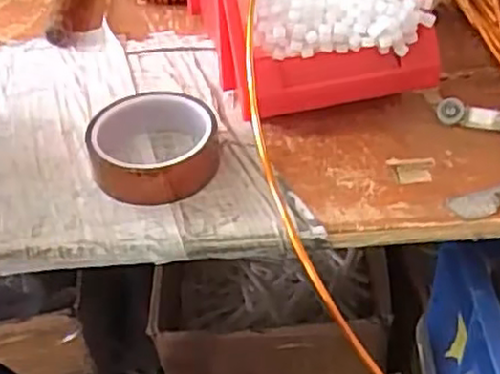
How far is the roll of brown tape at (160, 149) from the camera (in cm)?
51.0
